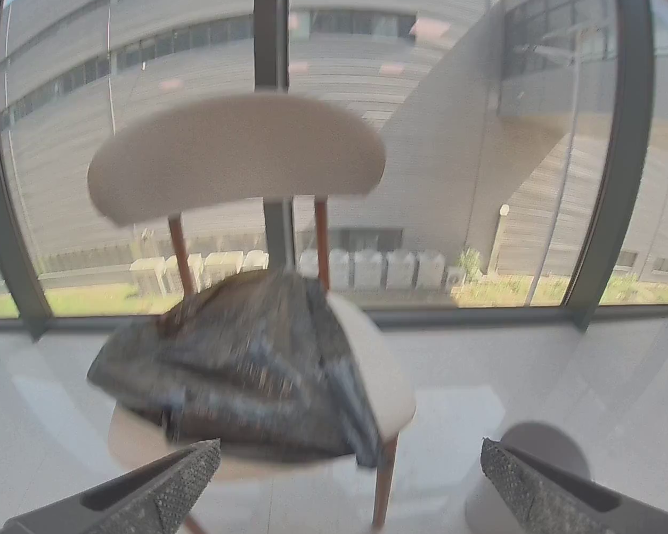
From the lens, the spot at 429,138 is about 94.2 centimeters away.
